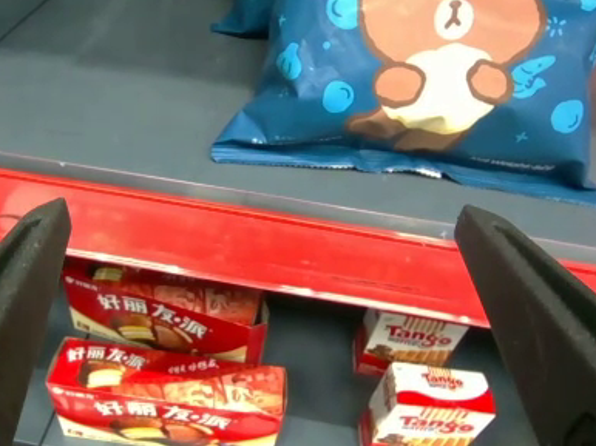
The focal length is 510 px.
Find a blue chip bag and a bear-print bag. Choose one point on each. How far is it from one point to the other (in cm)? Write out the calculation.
Blue chip bag: at (244, 22), depth ≈ 38.2 cm
Bear-print bag: at (434, 54), depth ≈ 24.4 cm
Gap across the image ≈ 11.5 cm
Depth gap = 38.2 - 24.4 = 13.8 cm
Total distance = sqrt(gap across the image^2 + depth gap^2) = sqrt(11.5^2 + 13.8^2) = 18.0 cm
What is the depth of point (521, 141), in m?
0.268
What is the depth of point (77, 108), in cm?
30.4
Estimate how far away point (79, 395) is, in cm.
51.9
